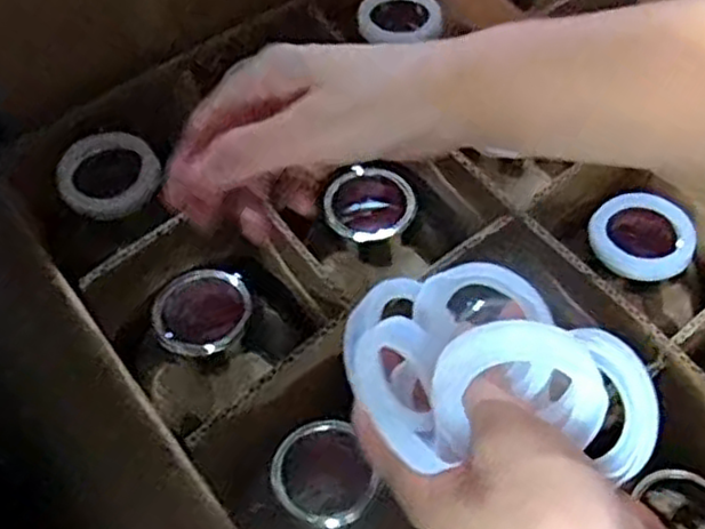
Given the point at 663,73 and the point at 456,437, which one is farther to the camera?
the point at 663,73

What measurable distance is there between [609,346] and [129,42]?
367 mm

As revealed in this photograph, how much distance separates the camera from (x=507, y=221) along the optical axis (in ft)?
1.494

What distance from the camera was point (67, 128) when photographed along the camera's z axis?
495 millimetres

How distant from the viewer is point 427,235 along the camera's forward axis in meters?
0.512

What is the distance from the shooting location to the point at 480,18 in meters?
0.594

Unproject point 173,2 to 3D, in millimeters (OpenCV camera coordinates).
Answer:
(-109, -161, 532)

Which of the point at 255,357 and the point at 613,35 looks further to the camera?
the point at 255,357

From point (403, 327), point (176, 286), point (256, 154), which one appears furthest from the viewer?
point (176, 286)

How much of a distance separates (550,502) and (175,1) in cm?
40.0

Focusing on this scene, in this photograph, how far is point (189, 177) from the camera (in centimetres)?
36.4

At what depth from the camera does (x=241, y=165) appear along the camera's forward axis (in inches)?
13.66

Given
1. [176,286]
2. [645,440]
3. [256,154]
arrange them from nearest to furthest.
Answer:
[645,440]
[256,154]
[176,286]

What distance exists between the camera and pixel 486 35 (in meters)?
0.356

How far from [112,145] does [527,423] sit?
0.321 metres

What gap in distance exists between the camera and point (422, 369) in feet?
1.039

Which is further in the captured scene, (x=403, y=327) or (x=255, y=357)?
(x=255, y=357)

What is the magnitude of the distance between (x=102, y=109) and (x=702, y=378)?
0.366 meters

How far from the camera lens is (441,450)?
29.8cm

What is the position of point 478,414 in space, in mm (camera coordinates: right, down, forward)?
(45, 53, 291)

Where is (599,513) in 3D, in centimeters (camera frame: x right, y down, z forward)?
(8.1, 8.1, 26.4)

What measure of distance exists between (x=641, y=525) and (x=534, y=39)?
198 millimetres

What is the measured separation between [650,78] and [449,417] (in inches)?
6.43
